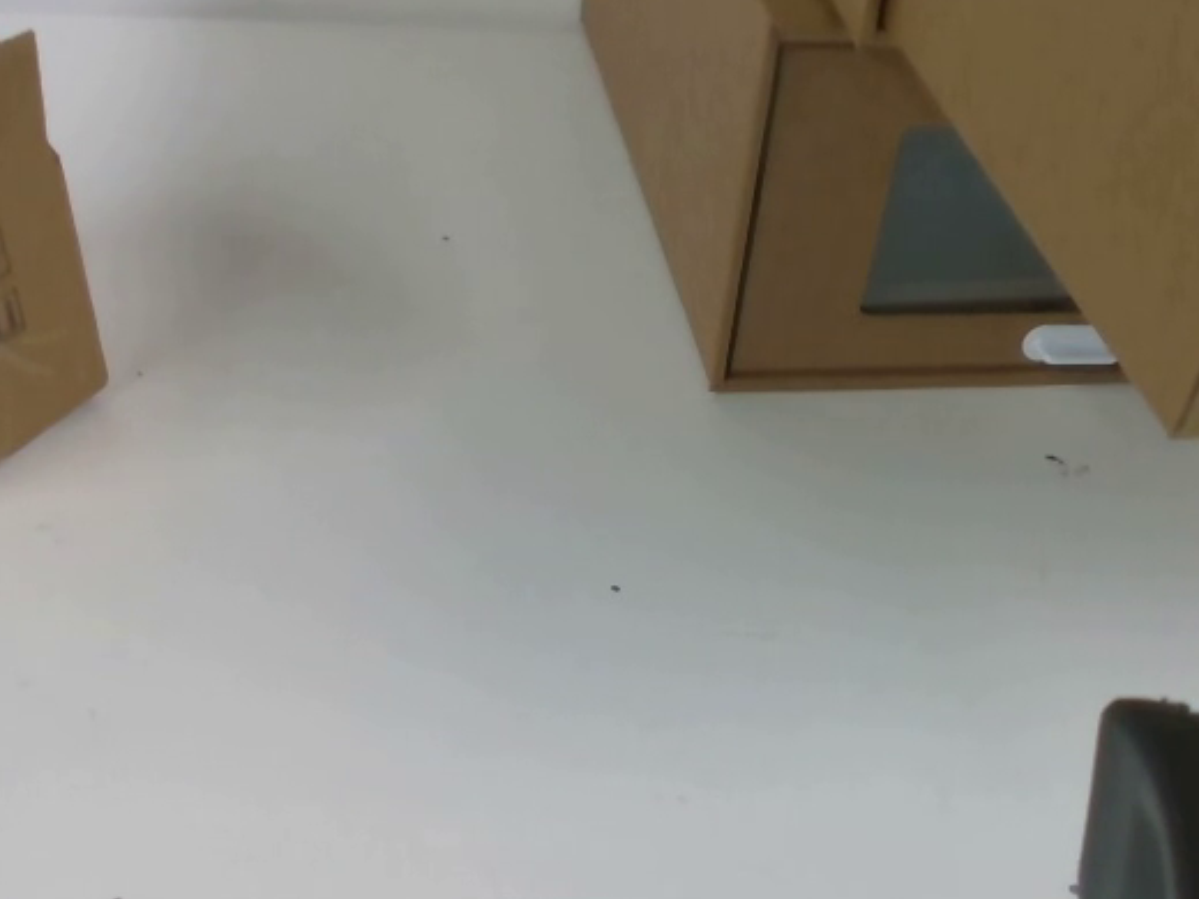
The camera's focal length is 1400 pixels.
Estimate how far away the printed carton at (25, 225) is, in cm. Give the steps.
Actual span ≈ 13.4 cm
Endpoints: (25, 33), (25, 446)
Apparent span = 446 - 33 = 413 px
Depth = focal length × actual span / apparent span = 1400 × 13.4 / 413 = 45.4 cm
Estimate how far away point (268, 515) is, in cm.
45.3
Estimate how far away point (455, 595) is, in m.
0.43
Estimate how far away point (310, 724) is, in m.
0.39
